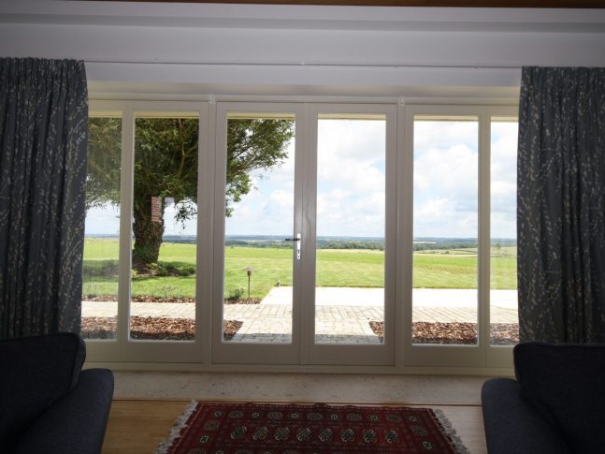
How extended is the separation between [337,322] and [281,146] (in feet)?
5.25

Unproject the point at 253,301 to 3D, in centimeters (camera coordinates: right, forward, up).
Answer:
(-42, 314, -65)

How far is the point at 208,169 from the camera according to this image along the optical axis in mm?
3107

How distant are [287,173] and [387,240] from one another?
1.04m

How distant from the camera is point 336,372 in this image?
3033mm

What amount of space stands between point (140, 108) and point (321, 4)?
1.73 meters

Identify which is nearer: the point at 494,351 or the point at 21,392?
the point at 21,392

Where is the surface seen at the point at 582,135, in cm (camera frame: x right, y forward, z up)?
(209, 268, 69)

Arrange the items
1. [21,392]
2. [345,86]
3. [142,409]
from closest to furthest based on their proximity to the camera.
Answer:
1. [21,392]
2. [142,409]
3. [345,86]

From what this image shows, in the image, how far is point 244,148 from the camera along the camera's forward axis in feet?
10.3

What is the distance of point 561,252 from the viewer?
2.69 m

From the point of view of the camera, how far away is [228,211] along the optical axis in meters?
3.14

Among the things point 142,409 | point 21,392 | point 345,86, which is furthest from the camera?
point 345,86

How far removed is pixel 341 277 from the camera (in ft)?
10.2

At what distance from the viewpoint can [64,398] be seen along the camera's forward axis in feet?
4.29

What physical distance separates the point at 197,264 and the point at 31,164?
4.76 feet

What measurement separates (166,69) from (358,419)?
291 cm

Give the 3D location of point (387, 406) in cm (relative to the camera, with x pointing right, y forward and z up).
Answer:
(58, 246, -123)

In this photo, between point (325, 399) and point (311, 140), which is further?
point (311, 140)

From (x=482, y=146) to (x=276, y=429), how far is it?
273cm

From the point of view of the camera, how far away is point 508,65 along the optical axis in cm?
279

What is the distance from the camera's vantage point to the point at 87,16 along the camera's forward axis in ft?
8.80

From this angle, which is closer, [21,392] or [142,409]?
[21,392]
